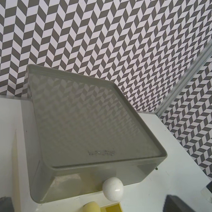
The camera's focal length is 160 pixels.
point (x=5, y=113) camera range: 0.43 m
depth offset point (x=211, y=119) relative to the white knob seen at (x=112, y=185): 0.60 m
point (x=93, y=151) compared to point (x=55, y=2), nearer: point (x=93, y=151)
point (x=5, y=70) observed depth: 0.46 m
point (x=78, y=197) distance to camera: 0.23 m
camera range to point (x=116, y=190): 0.21 m
spatial distance point (x=78, y=197) to point (x=116, y=190): 0.06 m
